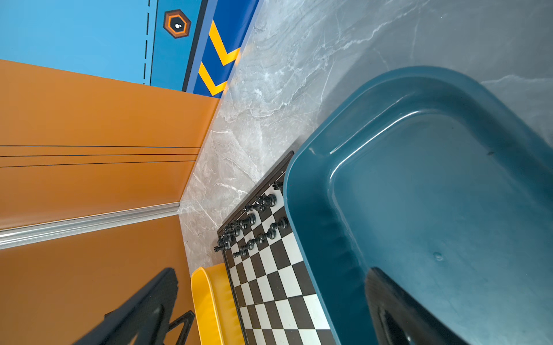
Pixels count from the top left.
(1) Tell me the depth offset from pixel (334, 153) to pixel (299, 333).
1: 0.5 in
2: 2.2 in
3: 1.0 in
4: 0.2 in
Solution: 2
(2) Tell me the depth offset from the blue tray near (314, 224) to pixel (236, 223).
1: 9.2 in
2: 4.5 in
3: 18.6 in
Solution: 2
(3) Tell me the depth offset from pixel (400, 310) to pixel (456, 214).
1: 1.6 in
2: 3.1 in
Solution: 2
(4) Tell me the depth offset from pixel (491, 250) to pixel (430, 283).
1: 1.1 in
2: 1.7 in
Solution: 1
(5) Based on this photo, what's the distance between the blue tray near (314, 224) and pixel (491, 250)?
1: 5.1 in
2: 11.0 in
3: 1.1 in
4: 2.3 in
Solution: 1
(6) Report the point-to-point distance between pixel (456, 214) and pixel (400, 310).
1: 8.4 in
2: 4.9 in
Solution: 2
